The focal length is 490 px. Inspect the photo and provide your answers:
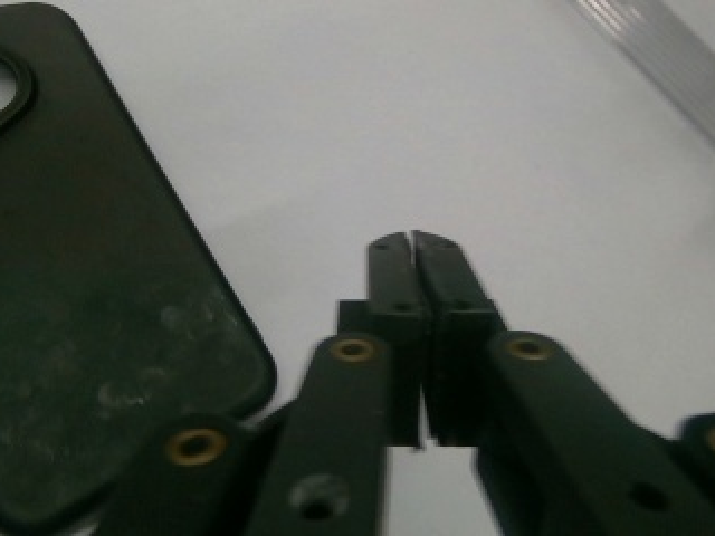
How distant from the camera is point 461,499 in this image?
16.0 centimetres

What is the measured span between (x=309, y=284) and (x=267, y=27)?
0.412ft

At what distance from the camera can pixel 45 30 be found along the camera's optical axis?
17.0 centimetres

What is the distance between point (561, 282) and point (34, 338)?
19.6 cm

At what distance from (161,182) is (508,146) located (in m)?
0.162

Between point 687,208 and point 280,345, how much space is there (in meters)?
0.239

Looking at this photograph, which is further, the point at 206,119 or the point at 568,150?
the point at 568,150

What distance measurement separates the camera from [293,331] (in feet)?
0.540

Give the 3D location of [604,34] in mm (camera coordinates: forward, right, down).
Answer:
(310, 160, -151)

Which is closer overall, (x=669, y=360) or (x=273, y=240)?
(x=273, y=240)

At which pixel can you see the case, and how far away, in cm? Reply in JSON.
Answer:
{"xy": [54, 291], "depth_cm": 13.7}

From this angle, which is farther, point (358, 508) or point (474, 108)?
point (474, 108)

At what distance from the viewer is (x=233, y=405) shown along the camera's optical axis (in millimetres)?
140

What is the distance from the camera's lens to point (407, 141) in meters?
0.218

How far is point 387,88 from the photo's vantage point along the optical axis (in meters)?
0.228

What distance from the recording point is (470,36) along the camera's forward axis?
265 mm

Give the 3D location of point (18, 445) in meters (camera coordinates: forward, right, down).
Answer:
(0.120, -0.084, 0.044)

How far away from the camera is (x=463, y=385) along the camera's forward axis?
8.1cm
